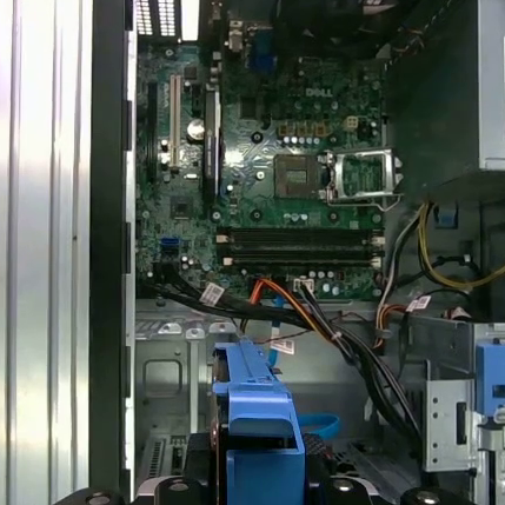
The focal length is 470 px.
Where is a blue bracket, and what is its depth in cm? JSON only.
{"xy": [265, 477], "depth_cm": 12.4}
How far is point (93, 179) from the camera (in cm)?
28.1
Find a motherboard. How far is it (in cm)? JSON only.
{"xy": [265, 167], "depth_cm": 44.8}
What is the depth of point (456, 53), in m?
0.345
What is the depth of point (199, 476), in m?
0.122
